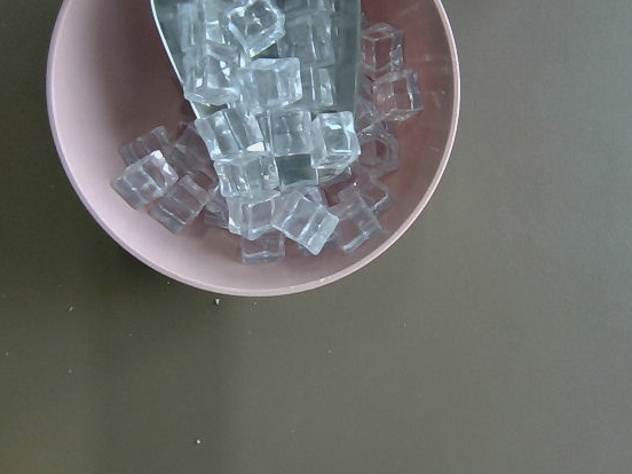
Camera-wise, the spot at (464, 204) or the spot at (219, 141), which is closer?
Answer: the spot at (219, 141)
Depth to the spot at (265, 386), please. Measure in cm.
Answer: about 37 cm
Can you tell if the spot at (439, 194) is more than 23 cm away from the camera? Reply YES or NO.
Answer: YES
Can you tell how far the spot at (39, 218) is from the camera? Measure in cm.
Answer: about 36 cm
